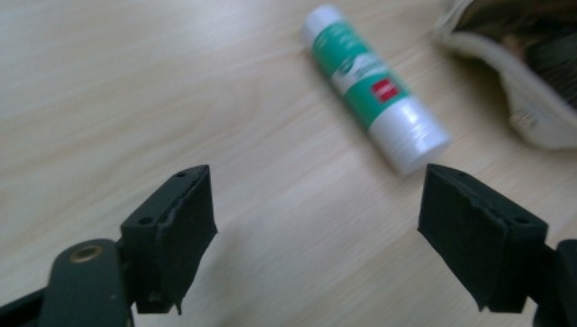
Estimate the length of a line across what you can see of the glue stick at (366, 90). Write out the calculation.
Physical size ≈ 2.4 cm
Edge pixels: (349, 105), (391, 70)
Size in the image = √((391 - 349)² + (105 - 70)²) = 55 px
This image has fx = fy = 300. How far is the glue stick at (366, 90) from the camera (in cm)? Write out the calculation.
Distance from the camera = focal length · physical size / size in the image = 300 · 2.4 / 55 = 13.1 cm
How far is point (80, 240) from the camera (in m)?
0.122
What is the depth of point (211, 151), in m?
0.143
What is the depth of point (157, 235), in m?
0.064
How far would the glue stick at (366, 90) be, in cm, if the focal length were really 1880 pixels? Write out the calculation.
Distance from the camera = focal length · physical size / size in the image = 1880 · 2.4 / 55 = 82.0 cm
